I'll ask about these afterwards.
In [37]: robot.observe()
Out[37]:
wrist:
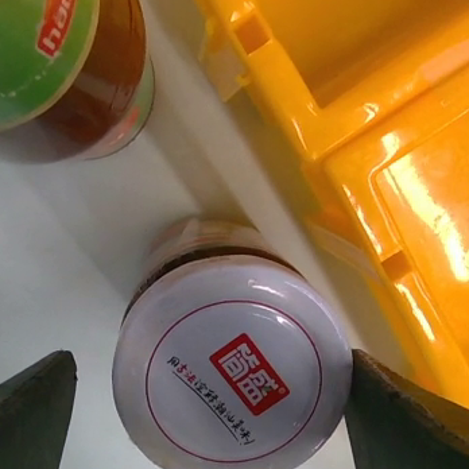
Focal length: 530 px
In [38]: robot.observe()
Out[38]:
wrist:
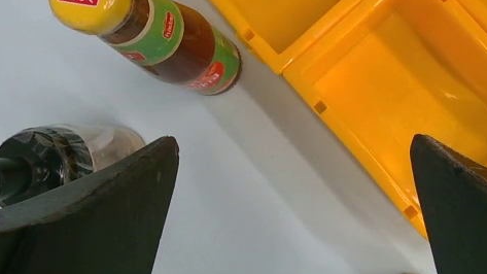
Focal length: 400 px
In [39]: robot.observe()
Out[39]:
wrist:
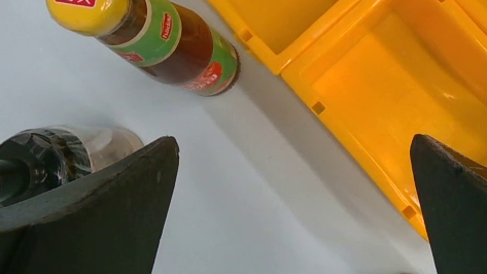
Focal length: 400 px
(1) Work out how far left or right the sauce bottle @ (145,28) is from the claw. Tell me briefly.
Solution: Around 7.4 cm to the left.
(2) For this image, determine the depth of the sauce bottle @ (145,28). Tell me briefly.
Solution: It's about 20.1 cm away.
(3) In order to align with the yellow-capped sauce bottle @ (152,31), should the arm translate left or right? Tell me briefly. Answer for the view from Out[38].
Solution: I'm going with left.
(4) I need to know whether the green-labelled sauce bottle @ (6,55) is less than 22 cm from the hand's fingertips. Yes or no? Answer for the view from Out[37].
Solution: Yes
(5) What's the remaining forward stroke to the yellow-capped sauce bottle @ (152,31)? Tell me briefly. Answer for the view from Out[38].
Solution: 7.6 cm forward.
